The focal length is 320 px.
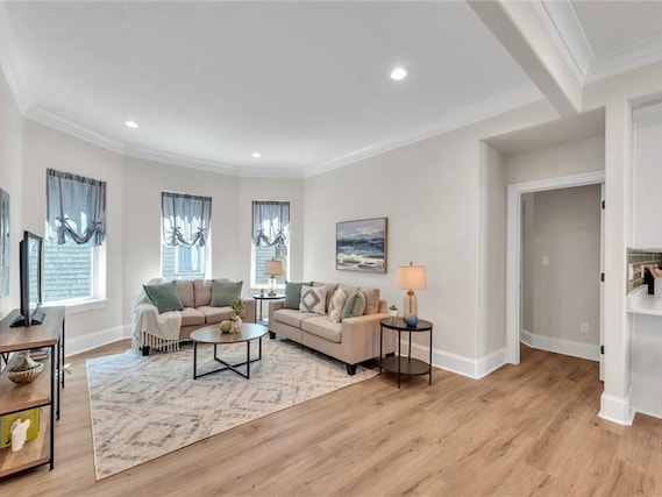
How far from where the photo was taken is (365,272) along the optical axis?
4.79m

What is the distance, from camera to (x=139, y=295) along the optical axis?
4786 millimetres

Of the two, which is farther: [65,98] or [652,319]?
[65,98]

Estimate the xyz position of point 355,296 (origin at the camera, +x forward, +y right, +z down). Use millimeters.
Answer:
(3806, 284, 563)

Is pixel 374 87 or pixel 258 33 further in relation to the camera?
pixel 374 87

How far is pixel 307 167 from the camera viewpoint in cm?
591

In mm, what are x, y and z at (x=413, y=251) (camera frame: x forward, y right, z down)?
(4105, 1043, 44)

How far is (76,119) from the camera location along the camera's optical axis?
12.5ft

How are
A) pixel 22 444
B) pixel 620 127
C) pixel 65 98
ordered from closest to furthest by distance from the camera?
pixel 22 444, pixel 620 127, pixel 65 98

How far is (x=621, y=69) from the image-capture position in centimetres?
255

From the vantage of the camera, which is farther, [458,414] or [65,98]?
[65,98]

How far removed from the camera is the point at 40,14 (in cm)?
212

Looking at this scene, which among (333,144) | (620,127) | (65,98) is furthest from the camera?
(333,144)

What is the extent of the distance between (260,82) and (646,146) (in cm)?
336

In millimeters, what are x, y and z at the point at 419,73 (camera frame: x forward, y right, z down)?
(2799, 761, -1510)

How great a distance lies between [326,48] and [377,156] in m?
2.30

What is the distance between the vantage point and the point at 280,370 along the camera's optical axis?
11.7 feet

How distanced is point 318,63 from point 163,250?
4.05 metres

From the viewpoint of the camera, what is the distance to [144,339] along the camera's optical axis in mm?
3979

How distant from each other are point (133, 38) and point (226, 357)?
10.9 feet

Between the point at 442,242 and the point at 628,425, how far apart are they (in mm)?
2152

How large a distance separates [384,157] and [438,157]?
34.2 inches

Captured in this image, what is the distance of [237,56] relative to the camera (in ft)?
8.34
